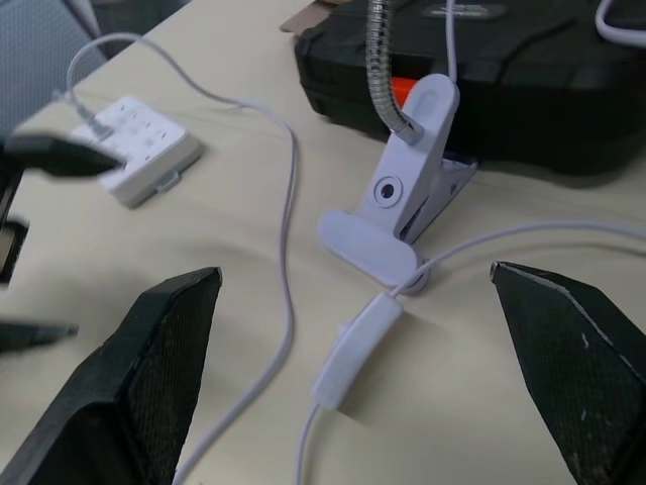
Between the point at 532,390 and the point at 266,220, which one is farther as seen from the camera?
the point at 266,220

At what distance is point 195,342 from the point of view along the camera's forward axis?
0.083m

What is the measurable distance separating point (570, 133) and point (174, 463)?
0.229 m

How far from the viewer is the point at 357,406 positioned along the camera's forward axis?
0.187 m

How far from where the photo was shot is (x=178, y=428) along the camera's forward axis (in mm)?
73

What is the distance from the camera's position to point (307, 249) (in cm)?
25.8

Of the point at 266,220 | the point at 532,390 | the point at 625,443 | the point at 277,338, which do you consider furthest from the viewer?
the point at 266,220

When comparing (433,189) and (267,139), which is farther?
(267,139)

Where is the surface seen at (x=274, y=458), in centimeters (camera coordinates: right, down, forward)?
(-2.0, 10.0, 18.4)

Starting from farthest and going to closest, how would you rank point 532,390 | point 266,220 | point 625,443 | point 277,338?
point 266,220 > point 277,338 > point 532,390 > point 625,443

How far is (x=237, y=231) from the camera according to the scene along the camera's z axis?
288mm

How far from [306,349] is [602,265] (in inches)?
6.03

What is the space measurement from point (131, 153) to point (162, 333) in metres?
0.329

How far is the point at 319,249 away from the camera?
0.836 ft

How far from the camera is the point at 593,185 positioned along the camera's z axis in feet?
0.726

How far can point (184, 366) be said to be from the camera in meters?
0.077

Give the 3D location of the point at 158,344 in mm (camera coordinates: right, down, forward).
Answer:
(-26, 17, 66)

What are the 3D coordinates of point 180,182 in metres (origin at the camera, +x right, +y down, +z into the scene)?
(-0.122, -0.053, 0.353)

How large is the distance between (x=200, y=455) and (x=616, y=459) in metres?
0.185

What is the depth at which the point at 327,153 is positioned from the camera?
31.2 centimetres

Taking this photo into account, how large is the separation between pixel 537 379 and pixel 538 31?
0.212 metres

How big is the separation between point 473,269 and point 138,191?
27.9 centimetres

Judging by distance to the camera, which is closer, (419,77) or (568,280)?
(568,280)
